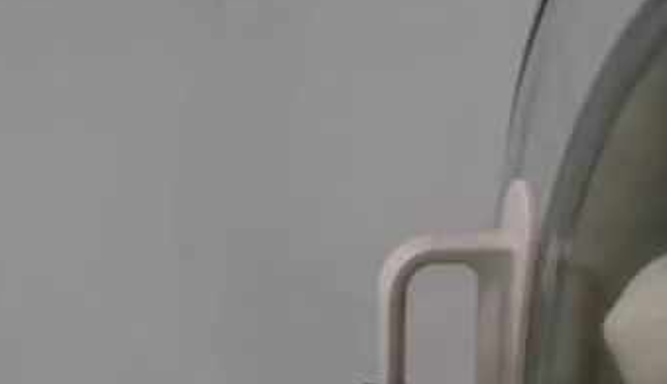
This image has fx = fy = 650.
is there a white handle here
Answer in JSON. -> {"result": true}
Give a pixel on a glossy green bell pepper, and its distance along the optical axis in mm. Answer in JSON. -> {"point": null, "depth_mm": null}
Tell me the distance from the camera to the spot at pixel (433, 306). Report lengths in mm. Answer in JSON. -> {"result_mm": 549}
